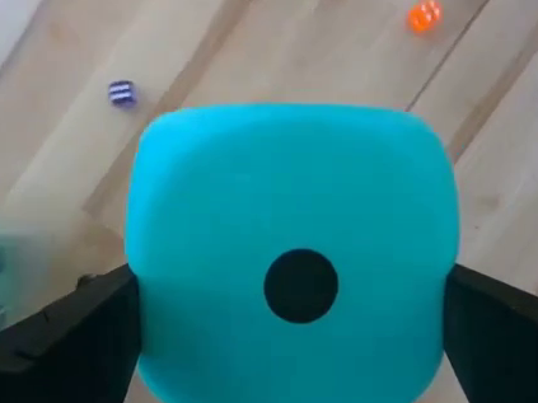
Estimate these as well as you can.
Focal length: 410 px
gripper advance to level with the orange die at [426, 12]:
18.2 centimetres.
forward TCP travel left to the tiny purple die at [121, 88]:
15.8 centimetres.
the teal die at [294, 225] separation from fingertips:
2.2 centimetres.
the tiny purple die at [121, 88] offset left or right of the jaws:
Left by 9.0 centimetres.
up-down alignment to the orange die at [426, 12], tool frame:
Up by 8.0 centimetres.
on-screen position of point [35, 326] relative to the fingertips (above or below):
Below.
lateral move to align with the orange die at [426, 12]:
Right by 9.6 centimetres.
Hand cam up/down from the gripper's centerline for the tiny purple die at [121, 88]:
Up.
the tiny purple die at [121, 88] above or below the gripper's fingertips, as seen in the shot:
Above.
